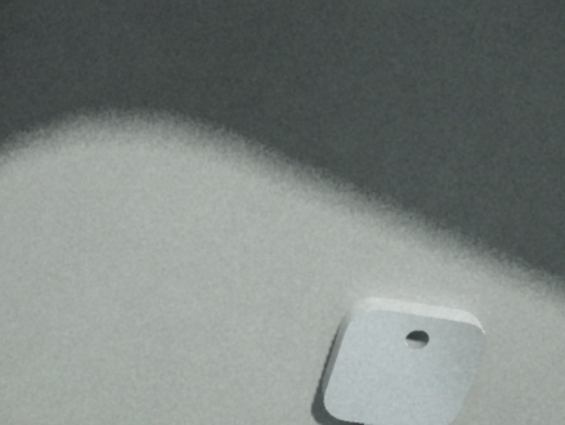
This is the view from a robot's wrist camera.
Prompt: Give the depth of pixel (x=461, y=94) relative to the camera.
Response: 113 mm

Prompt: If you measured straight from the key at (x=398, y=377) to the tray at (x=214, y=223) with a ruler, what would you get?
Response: 42 mm

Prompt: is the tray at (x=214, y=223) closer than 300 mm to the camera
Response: Yes

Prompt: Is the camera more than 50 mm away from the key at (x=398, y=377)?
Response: Yes

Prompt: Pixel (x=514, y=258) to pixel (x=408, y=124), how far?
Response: 30 mm

